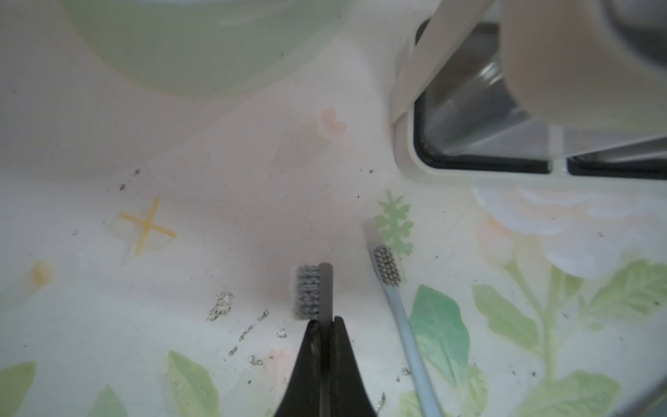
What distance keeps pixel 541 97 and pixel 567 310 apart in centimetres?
14.7

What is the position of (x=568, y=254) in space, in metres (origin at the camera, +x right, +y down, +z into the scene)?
(0.140, 0.028, 0.135)

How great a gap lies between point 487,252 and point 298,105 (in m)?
0.14

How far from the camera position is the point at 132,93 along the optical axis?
0.14m

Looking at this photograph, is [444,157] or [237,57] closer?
[444,157]

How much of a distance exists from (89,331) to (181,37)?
6.55 inches

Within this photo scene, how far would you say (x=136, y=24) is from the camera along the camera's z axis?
140mm

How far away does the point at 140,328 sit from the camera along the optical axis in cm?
13.0

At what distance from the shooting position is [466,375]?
0.427ft

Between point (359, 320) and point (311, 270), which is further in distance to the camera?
point (359, 320)

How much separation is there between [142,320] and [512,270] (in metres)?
0.21

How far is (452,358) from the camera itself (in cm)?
13.1

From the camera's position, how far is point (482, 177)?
0.394 ft

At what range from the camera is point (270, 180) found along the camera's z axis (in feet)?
0.44

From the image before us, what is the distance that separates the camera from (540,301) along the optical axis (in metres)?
0.13

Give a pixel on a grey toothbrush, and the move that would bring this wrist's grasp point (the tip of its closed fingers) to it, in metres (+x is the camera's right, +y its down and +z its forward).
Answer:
(313,288), offset (-0.005, -0.017, 0.000)

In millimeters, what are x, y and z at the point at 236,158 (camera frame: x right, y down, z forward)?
(-52, -24, 136)

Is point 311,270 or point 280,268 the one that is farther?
point 280,268
